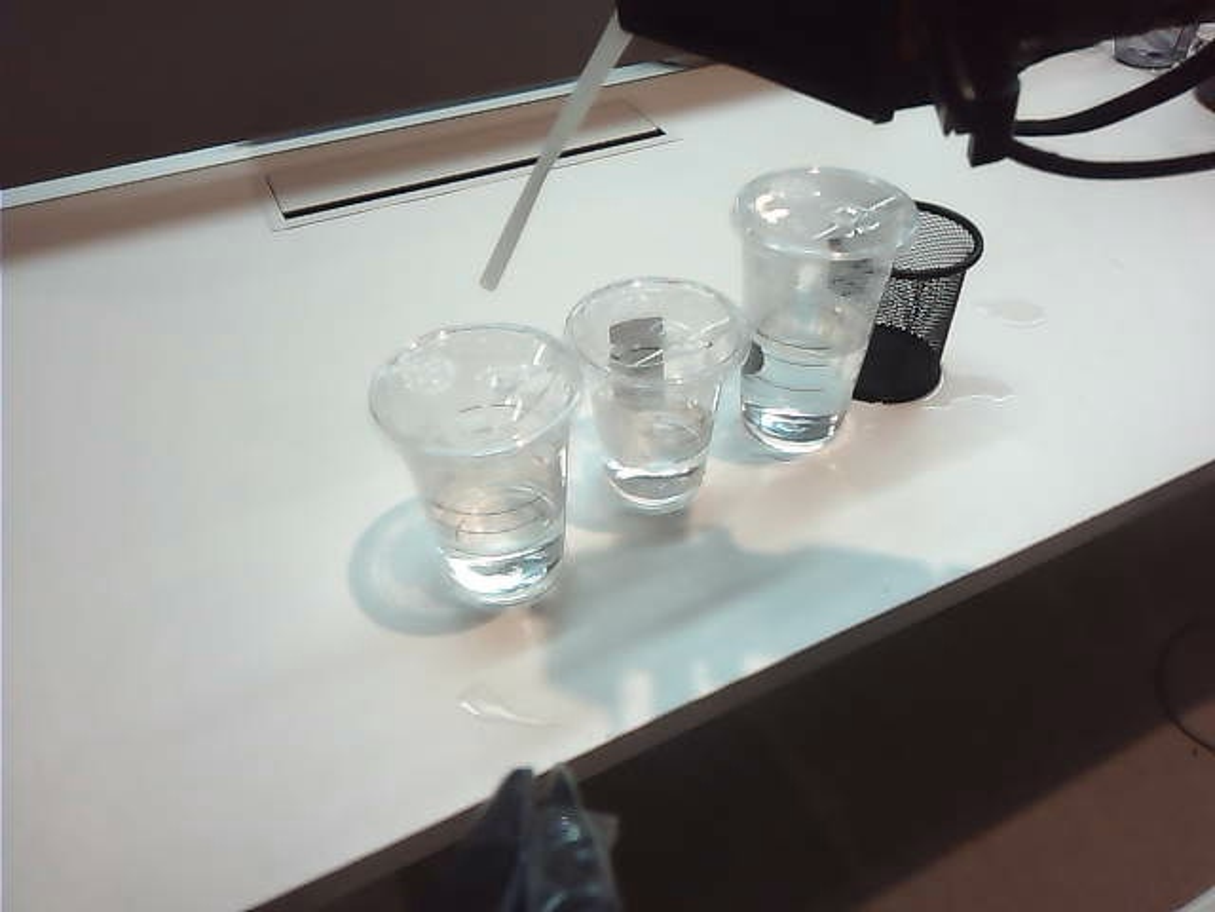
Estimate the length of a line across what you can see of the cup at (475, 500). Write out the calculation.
True span ~ 14.2 cm
Edge pixels: (475, 325), (475, 601)
Span in pixels = 601 - 325 = 276 px
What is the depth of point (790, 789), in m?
1.17
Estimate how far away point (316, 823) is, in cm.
36.9
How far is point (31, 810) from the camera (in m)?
0.37
